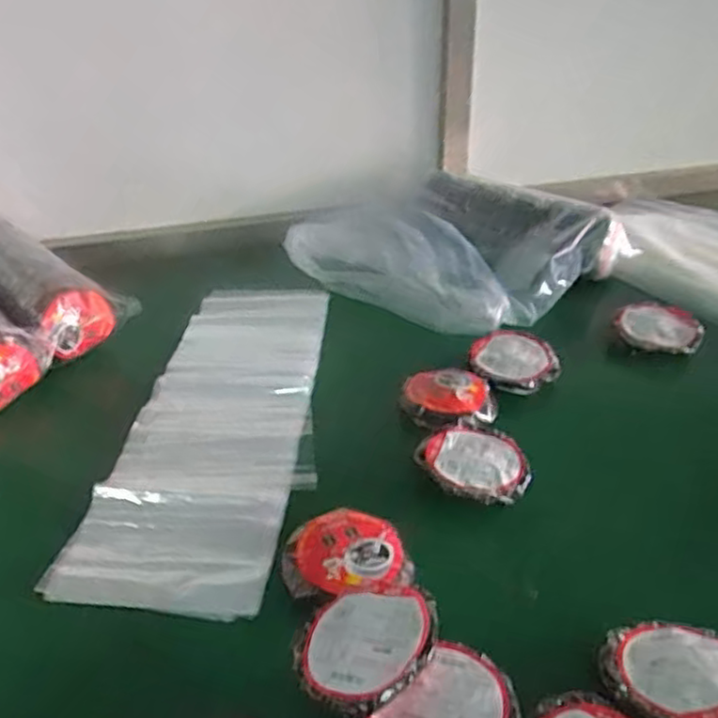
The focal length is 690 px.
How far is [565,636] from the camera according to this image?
104.1 cm

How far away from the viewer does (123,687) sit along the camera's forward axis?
84.4 cm

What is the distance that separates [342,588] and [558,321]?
3.062 feet

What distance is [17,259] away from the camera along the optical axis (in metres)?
1.539

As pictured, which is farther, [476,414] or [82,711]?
[476,414]

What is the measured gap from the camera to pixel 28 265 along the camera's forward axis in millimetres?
1499

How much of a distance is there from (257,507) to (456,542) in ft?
1.085

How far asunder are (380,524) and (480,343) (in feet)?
1.765

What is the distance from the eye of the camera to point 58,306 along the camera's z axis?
1.334 meters

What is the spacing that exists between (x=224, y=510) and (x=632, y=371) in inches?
37.40

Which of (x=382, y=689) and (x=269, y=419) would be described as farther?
(x=269, y=419)

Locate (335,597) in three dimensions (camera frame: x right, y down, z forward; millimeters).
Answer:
(-30, 300, 866)

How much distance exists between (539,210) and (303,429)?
906 millimetres

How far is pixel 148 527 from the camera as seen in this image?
1.025 m

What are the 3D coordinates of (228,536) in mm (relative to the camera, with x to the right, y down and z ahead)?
(-191, 260, 1010)

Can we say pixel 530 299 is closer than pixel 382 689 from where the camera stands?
No

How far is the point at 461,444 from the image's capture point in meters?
1.165

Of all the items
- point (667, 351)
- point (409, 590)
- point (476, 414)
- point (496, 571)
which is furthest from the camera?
point (667, 351)

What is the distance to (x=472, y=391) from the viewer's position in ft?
4.076

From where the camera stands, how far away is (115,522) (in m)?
1.033

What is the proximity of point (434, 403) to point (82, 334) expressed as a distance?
710 mm

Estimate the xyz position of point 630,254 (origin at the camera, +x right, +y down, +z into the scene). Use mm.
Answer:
(687, -265, 1741)

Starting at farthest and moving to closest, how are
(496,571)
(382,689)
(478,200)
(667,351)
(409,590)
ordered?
(478,200)
(667,351)
(496,571)
(409,590)
(382,689)
